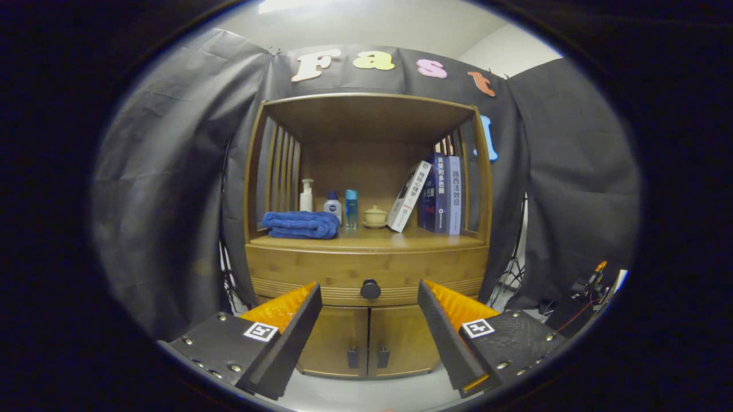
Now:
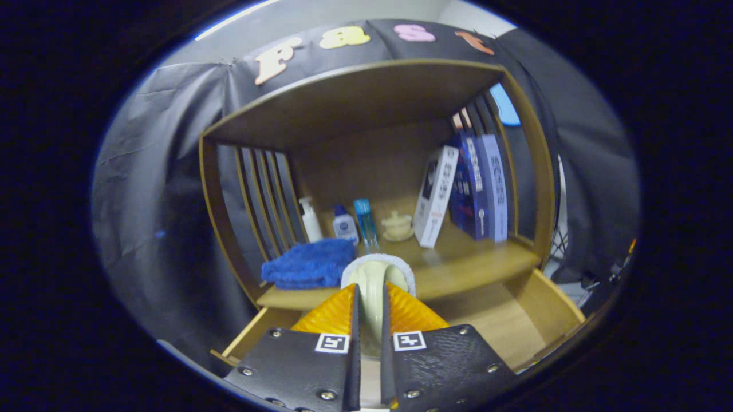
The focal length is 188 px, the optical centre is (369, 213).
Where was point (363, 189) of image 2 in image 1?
[354, 184]
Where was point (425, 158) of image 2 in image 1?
[406, 171]
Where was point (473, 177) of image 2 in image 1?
[438, 183]
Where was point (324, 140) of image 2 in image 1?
[334, 142]
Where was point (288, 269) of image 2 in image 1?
[289, 218]
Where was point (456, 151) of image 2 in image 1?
[429, 165]
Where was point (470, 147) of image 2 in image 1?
[440, 163]
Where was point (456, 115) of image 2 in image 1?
[439, 143]
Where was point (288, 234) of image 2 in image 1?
[285, 204]
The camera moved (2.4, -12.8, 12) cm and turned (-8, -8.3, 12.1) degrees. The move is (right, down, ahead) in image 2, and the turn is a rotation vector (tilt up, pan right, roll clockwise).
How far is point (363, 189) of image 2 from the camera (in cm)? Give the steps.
Same point in image 1: (354, 184)
Lens distortion: small
Without the rotation = (354, 184) rotated by (8, 8.3, -12.1) degrees = (372, 158)
Parallax in y = 158 - 189 = -31 px
Pixels from centre = 158 - 213 = -55 px
Depth = (focal length * move down - pixels from centre * move ahead) / parallax = (188 * (-12.8) - (-55) * 12) / (-31) = (-2406.4 - (-660)) / (-31) = -1746.4 / (-31) = 56.3 cm
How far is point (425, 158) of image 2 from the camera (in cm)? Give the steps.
Same point in image 1: (406, 171)
Lens distortion: too large to triangulate
Depth ≈ 51.8 cm
